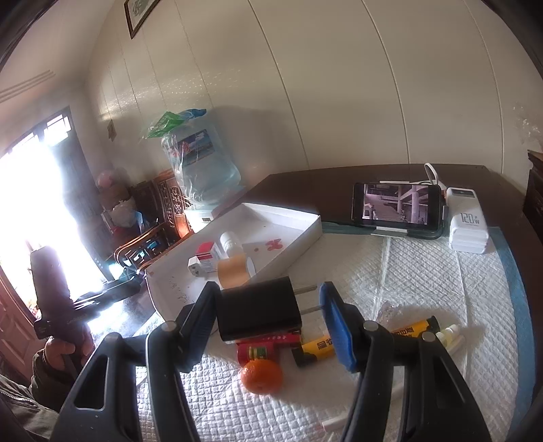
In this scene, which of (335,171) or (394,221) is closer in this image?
(394,221)

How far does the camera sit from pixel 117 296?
19.1cm

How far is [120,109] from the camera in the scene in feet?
4.263

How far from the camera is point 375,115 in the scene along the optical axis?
0.538m

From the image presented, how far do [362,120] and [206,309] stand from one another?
2.327 feet

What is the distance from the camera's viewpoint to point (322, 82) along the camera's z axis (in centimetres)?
56.2

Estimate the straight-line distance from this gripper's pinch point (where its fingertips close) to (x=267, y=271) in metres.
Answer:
0.169

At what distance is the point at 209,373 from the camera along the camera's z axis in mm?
202

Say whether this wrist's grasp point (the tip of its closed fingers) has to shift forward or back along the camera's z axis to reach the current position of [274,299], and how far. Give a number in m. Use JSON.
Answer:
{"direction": "back", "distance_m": 0.025}

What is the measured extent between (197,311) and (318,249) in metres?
0.284

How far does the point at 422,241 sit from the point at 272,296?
11.41 inches

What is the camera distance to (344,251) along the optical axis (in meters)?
0.320

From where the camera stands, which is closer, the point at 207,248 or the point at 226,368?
the point at 226,368

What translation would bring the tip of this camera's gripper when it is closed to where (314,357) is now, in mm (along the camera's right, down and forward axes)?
(45, 94, 52)

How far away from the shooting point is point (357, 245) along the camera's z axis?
1.054 feet

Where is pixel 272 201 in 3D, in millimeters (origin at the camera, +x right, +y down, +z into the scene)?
(8, -82, 599)

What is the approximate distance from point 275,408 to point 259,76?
92.4 centimetres

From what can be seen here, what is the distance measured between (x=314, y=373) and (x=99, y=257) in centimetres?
261.3

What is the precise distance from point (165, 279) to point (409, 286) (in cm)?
45.3

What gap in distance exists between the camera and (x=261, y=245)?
415mm

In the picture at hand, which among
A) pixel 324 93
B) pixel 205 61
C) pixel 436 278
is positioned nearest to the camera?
pixel 436 278

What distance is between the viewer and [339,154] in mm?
694

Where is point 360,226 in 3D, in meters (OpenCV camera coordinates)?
(0.167, -0.005, 0.356)

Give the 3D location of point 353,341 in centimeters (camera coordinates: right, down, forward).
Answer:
(3.2, 4.3, 6.8)

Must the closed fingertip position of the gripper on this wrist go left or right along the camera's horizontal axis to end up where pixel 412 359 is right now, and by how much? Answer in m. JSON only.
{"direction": "right", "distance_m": 0.055}

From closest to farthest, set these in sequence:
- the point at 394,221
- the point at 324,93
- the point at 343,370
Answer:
the point at 343,370
the point at 394,221
the point at 324,93

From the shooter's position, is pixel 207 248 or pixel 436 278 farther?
pixel 207 248
